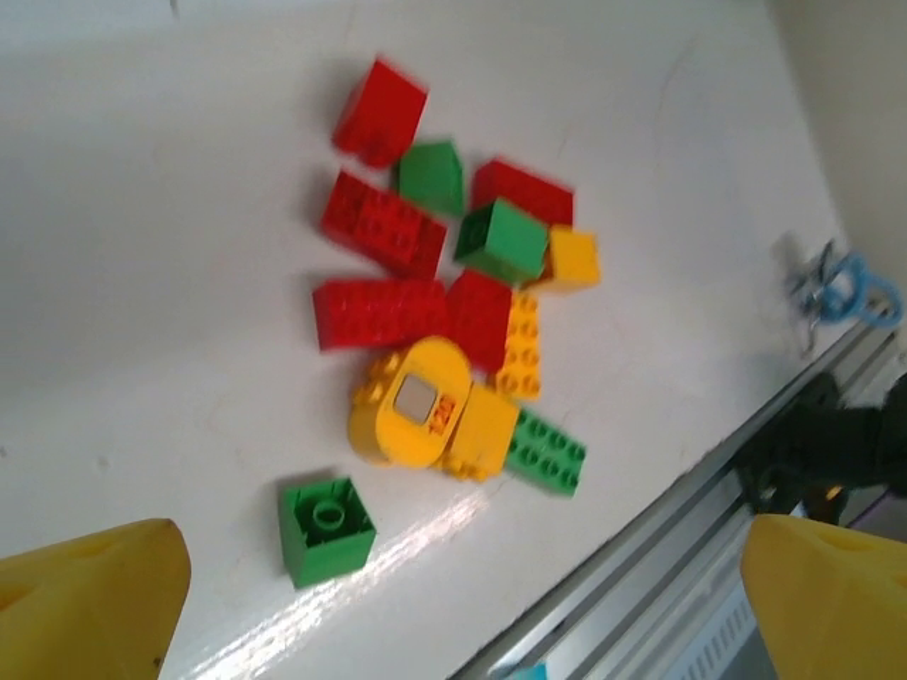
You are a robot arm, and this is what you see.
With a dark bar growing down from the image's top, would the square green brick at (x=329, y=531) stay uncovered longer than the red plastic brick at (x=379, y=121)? yes
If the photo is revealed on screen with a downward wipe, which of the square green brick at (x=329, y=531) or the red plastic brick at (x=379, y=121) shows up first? the red plastic brick
